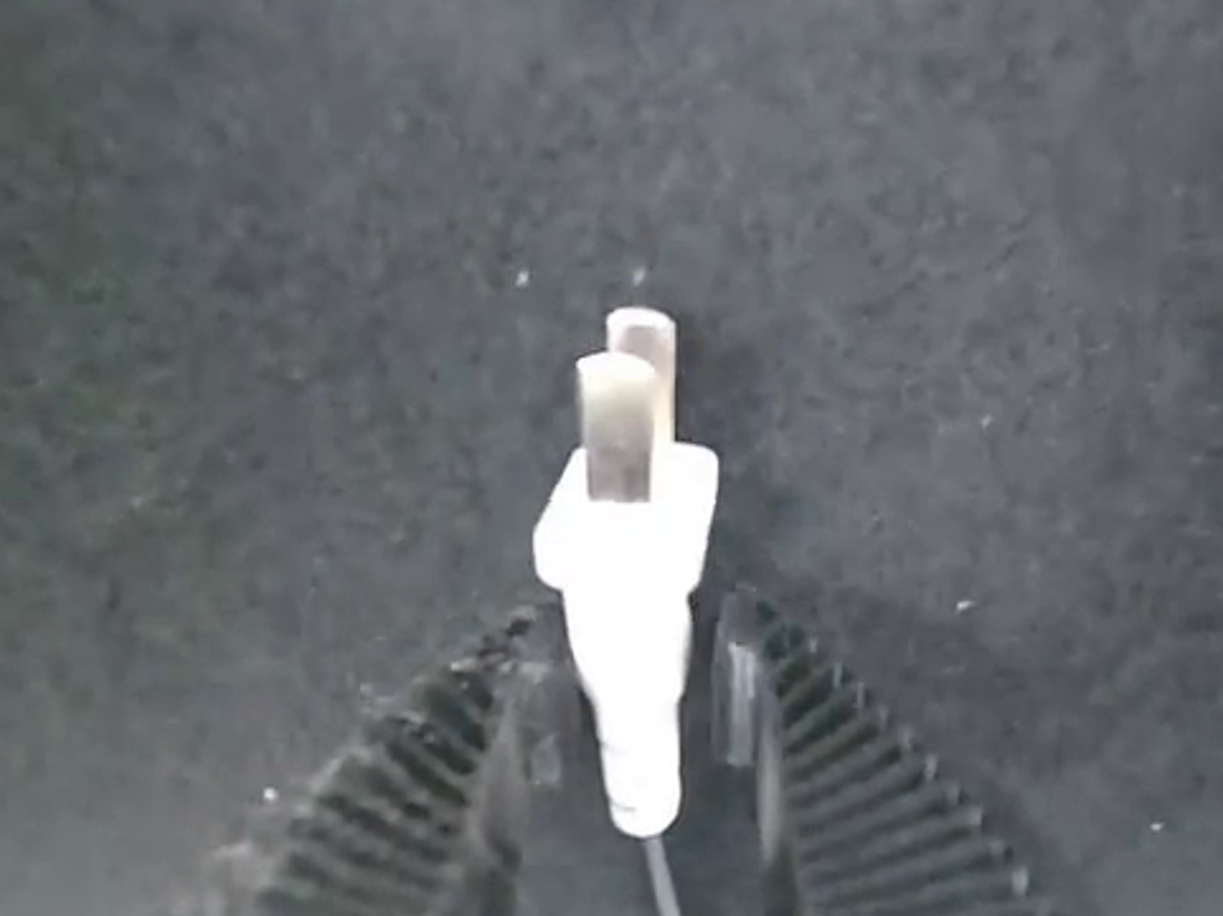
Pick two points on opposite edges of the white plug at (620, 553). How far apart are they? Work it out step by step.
Physical size ≈ 4.5 cm
Edges: (599, 740), (649, 311)
Size in pixels = √((649 − 599)² + (740 − 311)²) = 432 px
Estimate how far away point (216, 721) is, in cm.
12.5
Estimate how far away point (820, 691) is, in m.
0.11
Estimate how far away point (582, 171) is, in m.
0.11
